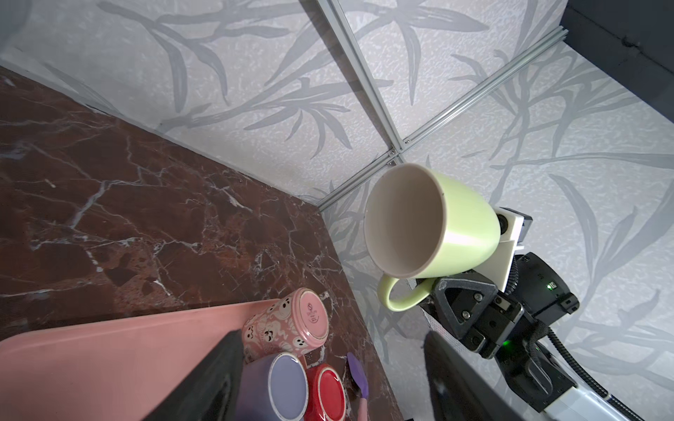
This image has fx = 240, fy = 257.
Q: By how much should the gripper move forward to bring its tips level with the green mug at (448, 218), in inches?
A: 2.7 in
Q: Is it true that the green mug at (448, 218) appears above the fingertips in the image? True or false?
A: True
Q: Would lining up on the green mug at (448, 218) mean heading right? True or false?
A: True
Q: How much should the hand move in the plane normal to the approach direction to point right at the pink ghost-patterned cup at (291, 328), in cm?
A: 6.3 cm to the left / 20.6 cm down
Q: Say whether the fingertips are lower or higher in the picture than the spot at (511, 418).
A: Higher
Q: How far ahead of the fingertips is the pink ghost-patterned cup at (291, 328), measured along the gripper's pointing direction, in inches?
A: 6.6 in
